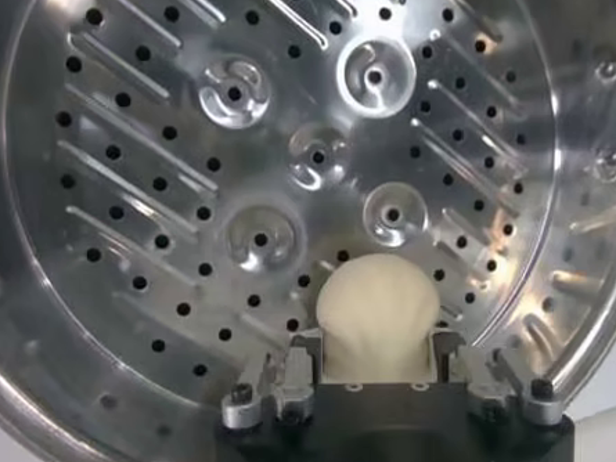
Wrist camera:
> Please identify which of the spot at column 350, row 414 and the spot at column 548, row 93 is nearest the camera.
spot at column 350, row 414
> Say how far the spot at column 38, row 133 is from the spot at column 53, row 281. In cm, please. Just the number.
6.8
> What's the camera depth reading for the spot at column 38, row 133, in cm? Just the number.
21.8
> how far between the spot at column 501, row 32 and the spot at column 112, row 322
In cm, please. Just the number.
25.5
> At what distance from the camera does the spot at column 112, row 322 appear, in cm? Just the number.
23.5
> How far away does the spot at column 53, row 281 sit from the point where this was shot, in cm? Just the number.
22.7
